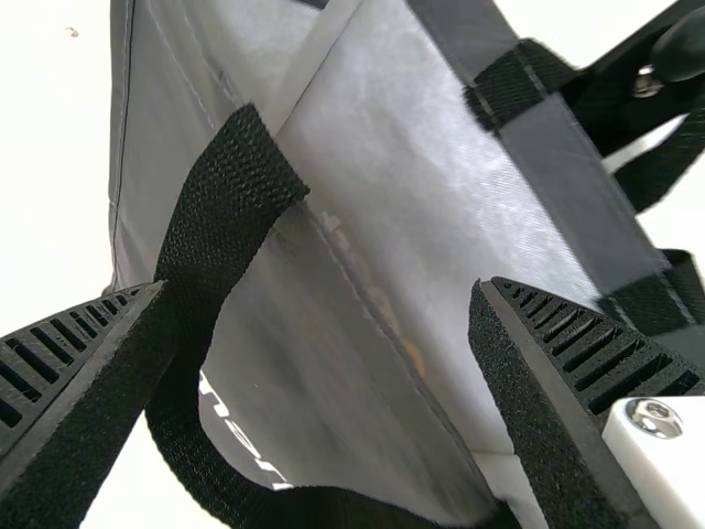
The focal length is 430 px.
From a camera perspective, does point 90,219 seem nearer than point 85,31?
Yes

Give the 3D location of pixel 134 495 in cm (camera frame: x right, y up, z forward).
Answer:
(-19.8, -21.0, 38.9)

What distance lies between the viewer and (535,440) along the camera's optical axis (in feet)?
0.250

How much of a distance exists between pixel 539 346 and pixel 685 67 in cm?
14.3

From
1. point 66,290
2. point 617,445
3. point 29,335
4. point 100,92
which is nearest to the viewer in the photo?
point 617,445

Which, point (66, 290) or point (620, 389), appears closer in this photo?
point (620, 389)

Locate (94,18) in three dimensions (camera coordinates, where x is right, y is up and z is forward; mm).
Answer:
(-323, 306, 534)

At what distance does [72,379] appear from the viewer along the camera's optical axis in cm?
7.5

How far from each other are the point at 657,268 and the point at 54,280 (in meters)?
0.479

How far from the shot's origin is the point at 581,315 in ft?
0.300

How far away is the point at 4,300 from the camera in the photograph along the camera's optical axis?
389 mm

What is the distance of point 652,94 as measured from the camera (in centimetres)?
17.1

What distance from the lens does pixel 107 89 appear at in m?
0.511

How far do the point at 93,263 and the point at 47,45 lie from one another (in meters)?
0.271

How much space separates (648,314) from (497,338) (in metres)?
0.133

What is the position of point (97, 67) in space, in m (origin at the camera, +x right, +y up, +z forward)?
(-0.308, 0.236, 0.515)

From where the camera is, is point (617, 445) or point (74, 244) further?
point (74, 244)

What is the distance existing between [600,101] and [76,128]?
514 mm

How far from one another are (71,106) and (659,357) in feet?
1.915

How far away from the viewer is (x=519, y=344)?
0.085 metres

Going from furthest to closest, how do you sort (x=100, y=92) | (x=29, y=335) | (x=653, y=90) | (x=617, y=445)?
(x=100, y=92) → (x=653, y=90) → (x=29, y=335) → (x=617, y=445)

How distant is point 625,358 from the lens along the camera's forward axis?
3.08 inches

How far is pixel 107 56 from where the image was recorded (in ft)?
1.728
